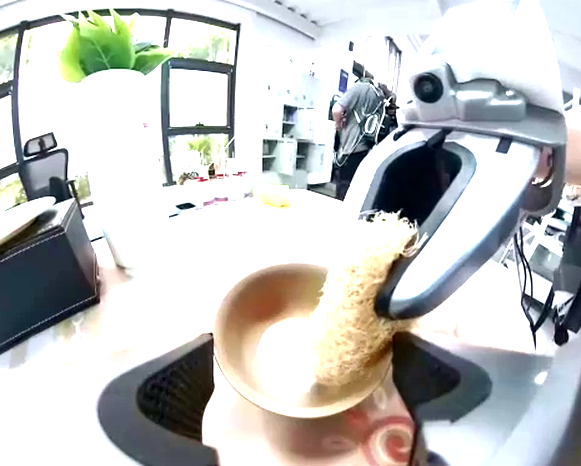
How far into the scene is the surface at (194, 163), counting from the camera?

7.2 ft.

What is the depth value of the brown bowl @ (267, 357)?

0.4 ft.

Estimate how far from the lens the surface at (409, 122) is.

0.4 ft.

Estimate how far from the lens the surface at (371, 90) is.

3.5 ft.

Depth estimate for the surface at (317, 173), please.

9.5 ft.

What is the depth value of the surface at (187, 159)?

7.1 ft.

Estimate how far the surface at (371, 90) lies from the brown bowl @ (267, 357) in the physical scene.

5.1 ft.

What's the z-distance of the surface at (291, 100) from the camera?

7.1 ft.

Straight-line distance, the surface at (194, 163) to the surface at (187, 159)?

0.3 ft.

